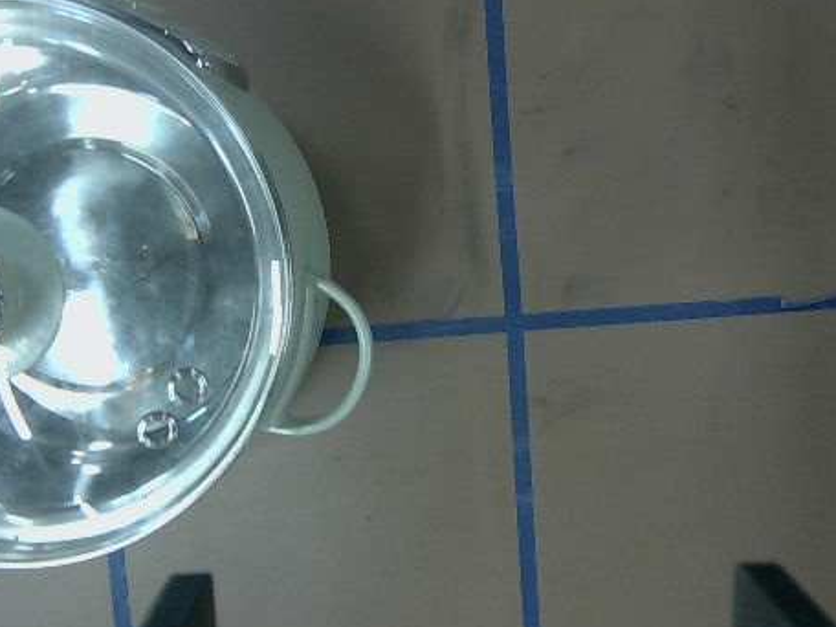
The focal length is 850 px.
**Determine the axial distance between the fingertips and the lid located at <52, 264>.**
6.8 in

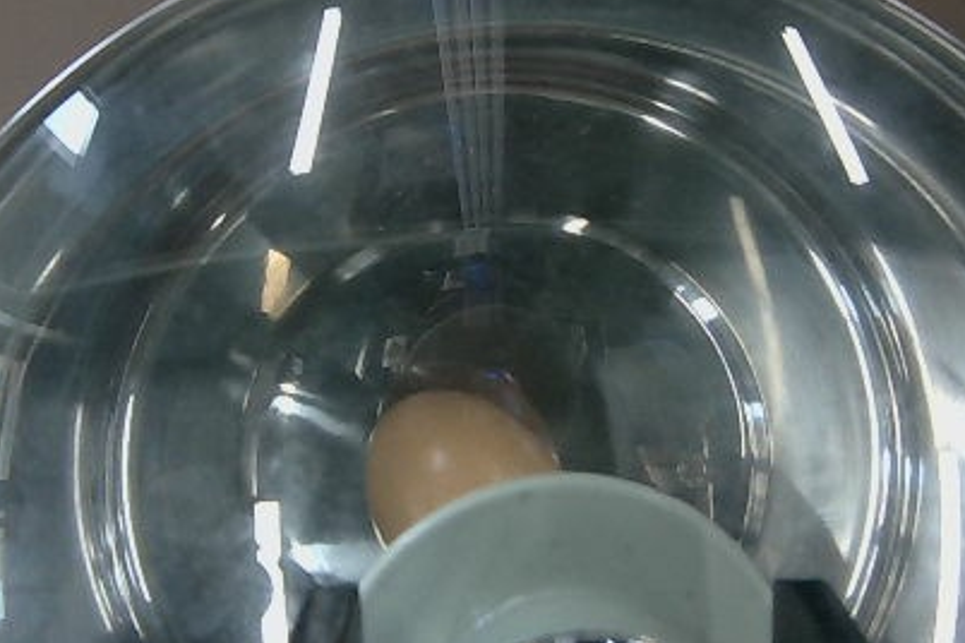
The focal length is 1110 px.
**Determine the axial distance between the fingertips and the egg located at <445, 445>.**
3.7 in

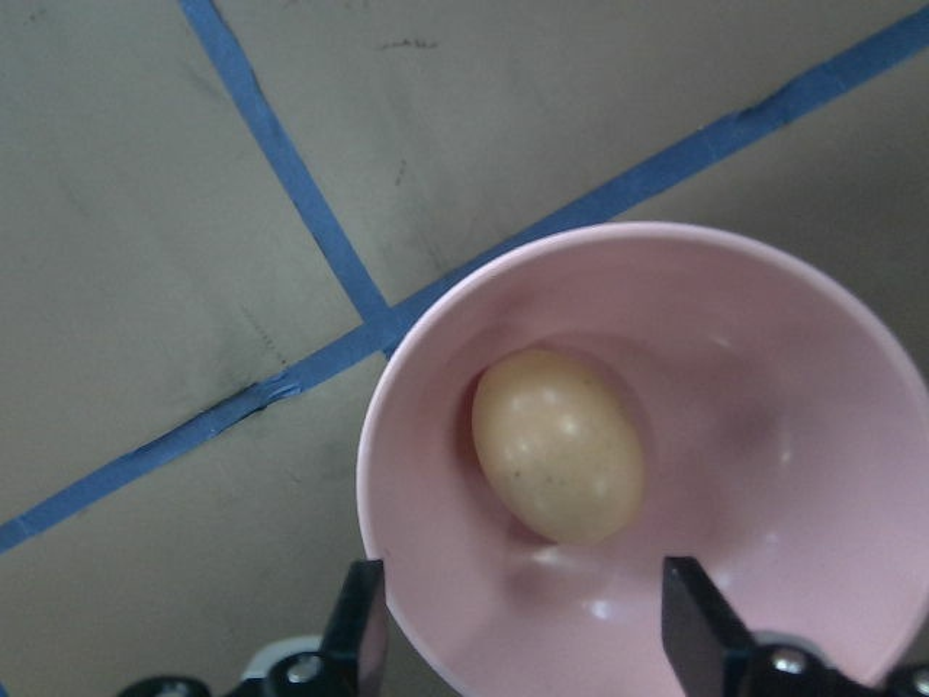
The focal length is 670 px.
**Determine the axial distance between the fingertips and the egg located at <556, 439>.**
1.0 in

